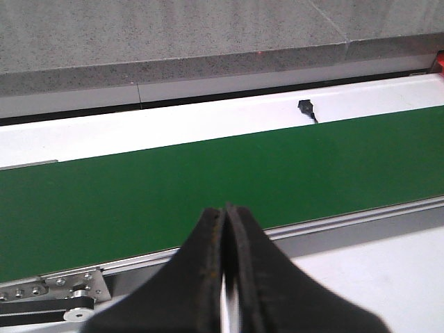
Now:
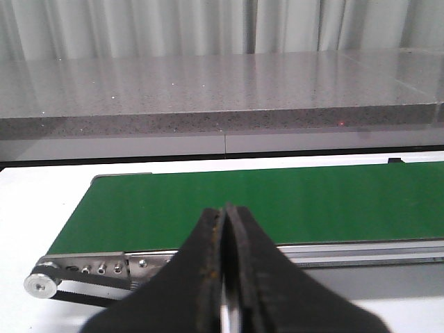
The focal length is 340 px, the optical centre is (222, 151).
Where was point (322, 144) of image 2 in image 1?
[239, 86]
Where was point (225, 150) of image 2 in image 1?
[140, 99]
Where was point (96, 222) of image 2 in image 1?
[3, 237]
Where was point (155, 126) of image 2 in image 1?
[54, 83]
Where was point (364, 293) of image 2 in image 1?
hidden
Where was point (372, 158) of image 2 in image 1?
[285, 98]
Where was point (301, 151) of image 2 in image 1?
[218, 95]
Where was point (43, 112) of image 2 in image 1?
out of view
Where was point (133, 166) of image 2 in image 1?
[37, 127]
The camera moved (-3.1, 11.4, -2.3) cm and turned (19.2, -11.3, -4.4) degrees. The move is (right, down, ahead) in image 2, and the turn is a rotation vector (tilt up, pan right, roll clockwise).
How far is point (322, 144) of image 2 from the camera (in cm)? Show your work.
Same point in image 1: (239, 86)
Lens distortion: small
With the camera's turn undone = (239, 86) rotated by (-19.2, 11.3, 4.4) degrees = (309, 205)
Shift in y = 205 - 144 = 61 px
Pixels from centre = 205 - 151 = 54 px
Depth = (focal length * move down - pixels from centre * move ahead) / shift = (340 * 11.4 - 54 * (-2.3)) / 61 = (3876 - (-124.2)) / 61 = 4000.2 / 61 = 65.6 cm
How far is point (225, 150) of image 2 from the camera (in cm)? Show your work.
Same point in image 1: (140, 99)
Lens distortion: small
With the camera's turn undone = (140, 99) rotated by (-19.2, 11.3, 4.4) degrees = (209, 211)
Shift in y = 211 - 150 = 61 px
Pixels from centre = 211 - 151 = 60 px
Depth = (focal length * move down - pixels from centre * move ahead) / shift = (340 * 11.4 - 60 * (-2.3)) / 61 = (3876 - (-138)) / 61 = 4014 / 61 = 65.8 cm
